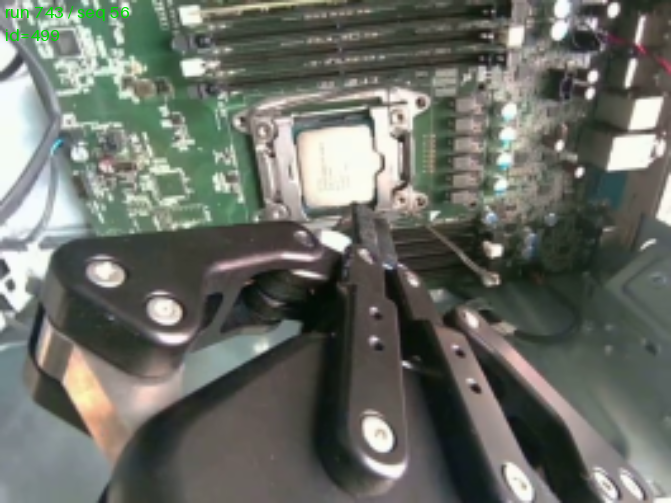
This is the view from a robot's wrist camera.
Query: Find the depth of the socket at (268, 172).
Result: 22.5 cm
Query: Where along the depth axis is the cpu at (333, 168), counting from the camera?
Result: 22.5 cm
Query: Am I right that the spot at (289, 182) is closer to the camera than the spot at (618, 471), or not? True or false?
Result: false
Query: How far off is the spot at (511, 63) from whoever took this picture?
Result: 19.5 cm
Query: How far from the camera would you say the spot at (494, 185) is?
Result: 23.6 cm
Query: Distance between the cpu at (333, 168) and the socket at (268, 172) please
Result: 3.5 cm
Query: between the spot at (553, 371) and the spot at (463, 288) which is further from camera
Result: the spot at (463, 288)
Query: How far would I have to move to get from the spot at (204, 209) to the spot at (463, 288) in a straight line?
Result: 17.2 cm
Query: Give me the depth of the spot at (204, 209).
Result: 24.1 cm
